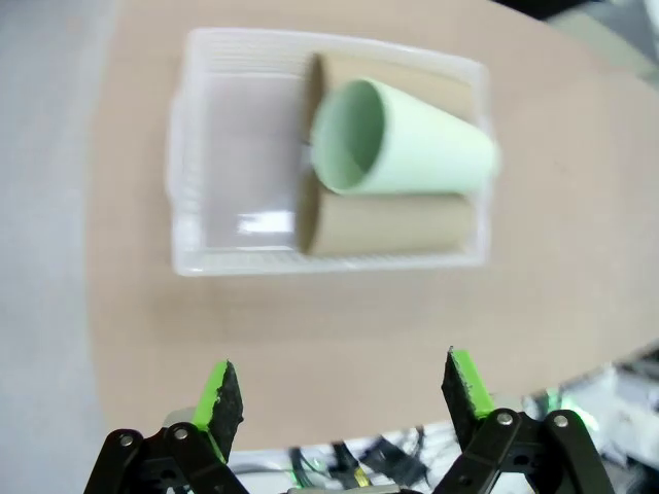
Going straight from the surface at (261, 260) to the mint cup at (403, 139) covers 0.194 m.
The vector from the white basket at (206, 258) to the surface at (477, 467) has a length of 0.326 m.
Comparing the surface at (276, 240) and the mint cup at (403, 139), the smaller distance from the camera belongs to the mint cup at (403, 139).
